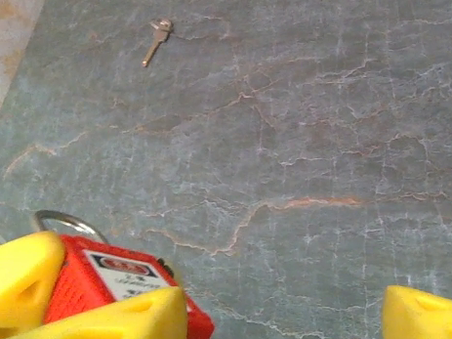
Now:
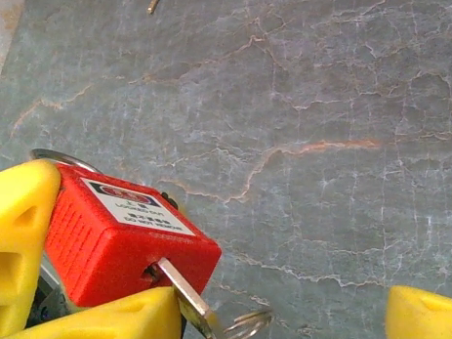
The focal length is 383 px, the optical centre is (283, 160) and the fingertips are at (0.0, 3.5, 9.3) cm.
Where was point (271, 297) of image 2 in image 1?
out of view
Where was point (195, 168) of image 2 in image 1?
[184, 219]
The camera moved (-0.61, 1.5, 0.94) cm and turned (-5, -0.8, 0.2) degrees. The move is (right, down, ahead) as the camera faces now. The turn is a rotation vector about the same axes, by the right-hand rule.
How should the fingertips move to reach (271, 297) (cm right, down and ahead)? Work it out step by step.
Match in image 1: out of view, so can't triangulate
Estimated depth ≈ 25.2 cm
Right of the camera = (x − centre x) × depth ÷ focal length = (271 − 283) × 25.2 ÷ 383 = -0.8 cm
Down from the camera = (y − centre y) × depth ÷ focal length = (297 − 160) × 25.2 ÷ 383 = 9.0 cm
From the fingertips = (right, down, depth) − fingertips = (-0.8, 9.0, 25.2) − (0.0, 3.5, 9.3) = (-0.8, 5.5, 15.9) cm
Between the fingers? no
